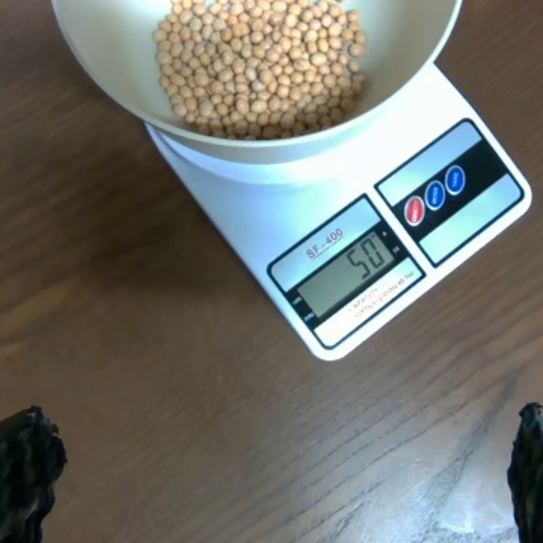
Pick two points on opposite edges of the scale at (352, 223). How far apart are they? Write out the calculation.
True size: about 15.0 cm
Edge pixels: (235, 250), (452, 86)
Size in the image = sqrt((452 - 235)^2 + (250 - 86)^2) = 272 px
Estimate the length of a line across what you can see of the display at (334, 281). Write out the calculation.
True size: about 5.1 cm
Edge pixels: (307, 302), (385, 244)
Size in the image = sqrt((385 - 307)^2 + (302 - 244)^2) = 97 px
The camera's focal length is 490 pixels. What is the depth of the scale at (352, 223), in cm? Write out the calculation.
Depth = focal length * true size / size in the image = 490 * 15.0 / 272 = 27.0 cm
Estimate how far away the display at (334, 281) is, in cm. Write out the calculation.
Depth = focal length * true size / size in the image = 490 * 5.1 / 97 = 25.8 cm
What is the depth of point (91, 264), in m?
0.273
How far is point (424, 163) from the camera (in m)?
0.266
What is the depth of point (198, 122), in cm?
23.9
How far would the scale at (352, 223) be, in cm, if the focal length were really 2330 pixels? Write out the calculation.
Depth = focal length * true size / size in the image = 2330 * 15.0 / 272 = 128.5 cm
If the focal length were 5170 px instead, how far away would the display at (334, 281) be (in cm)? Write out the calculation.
Depth = focal length * true size / size in the image = 5170 * 5.1 / 97 = 271.8 cm
